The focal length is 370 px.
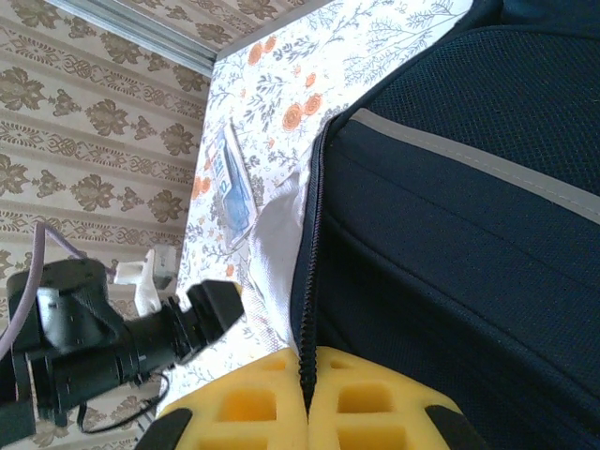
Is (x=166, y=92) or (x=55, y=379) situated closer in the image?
(x=55, y=379)

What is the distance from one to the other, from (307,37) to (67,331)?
0.46 m

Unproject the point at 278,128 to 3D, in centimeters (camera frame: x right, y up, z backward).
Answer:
(-3.5, 14.0, -53.4)

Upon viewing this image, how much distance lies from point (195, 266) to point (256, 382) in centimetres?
61.9

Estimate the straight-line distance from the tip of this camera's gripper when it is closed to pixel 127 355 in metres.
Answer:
0.29

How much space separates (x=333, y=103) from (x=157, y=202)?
455mm

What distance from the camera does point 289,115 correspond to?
0.52m

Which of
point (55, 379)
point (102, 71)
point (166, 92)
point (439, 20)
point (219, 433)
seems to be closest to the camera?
point (219, 433)

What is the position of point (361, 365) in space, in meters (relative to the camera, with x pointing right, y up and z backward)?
(0.013, -0.030, -0.079)

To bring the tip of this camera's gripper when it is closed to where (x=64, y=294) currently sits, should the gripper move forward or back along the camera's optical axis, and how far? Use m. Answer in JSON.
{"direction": "forward", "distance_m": 0.182}

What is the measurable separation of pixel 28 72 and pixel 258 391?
0.74m

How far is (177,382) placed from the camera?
65.0cm

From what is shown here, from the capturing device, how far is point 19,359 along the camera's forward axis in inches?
10.64

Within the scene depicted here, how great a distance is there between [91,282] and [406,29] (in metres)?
0.39

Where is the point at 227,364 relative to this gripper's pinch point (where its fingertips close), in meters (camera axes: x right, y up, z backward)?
(-0.114, -0.173, -0.453)

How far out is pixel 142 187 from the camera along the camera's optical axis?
2.375 ft

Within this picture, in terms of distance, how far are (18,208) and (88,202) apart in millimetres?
104

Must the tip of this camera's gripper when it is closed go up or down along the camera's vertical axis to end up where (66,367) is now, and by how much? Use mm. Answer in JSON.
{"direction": "down", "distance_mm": 80}

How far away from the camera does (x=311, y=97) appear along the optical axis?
49.0 centimetres

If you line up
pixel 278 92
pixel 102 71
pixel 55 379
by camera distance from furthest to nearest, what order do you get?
pixel 102 71 > pixel 278 92 > pixel 55 379

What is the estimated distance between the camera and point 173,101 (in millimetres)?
754

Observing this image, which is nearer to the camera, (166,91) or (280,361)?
(280,361)

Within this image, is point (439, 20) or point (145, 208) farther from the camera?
point (145, 208)

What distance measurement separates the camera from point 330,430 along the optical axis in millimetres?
57

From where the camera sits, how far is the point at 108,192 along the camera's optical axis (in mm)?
683

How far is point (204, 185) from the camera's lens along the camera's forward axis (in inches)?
26.74

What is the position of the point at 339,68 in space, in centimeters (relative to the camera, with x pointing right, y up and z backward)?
(4.7, 19.6, -45.9)
